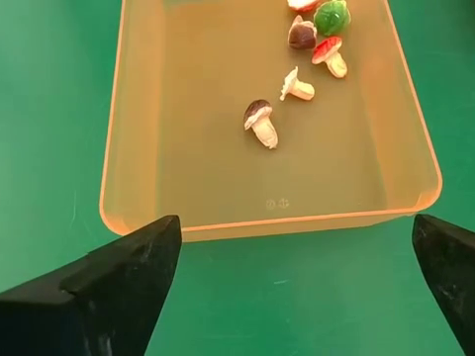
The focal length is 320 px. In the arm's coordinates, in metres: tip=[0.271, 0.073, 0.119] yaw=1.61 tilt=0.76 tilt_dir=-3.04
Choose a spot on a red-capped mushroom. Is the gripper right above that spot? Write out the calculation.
Red-capped mushroom: pixel (327, 53)
Spot straight below the gripper: (292, 273)
Offset right in the image: about 0.034 m
Offset up in the image: about 0.174 m
Image right, in the arm's axes = (cos(yaw), sin(yaw)) = (cos(1.61), sin(1.61)) = (-0.039, 0.999)
Image up, in the arm's axes = (-sin(yaw), cos(yaw)) = (-0.999, -0.039)
Move = offset right * image right + offset up * image up = 0.034 * (-0.039, 0.999) + 0.174 * (-0.999, -0.039) = (-0.175, 0.027) m
Target = tip + move = (0.271, 0.073) + (-0.175, 0.027) = (0.096, 0.100) m
Length of the move = sqrt((-0.175)^2 + 0.027^2) = 0.177 m
Lined up (within 0.02 m)? 0.177 >= 0.02, so no
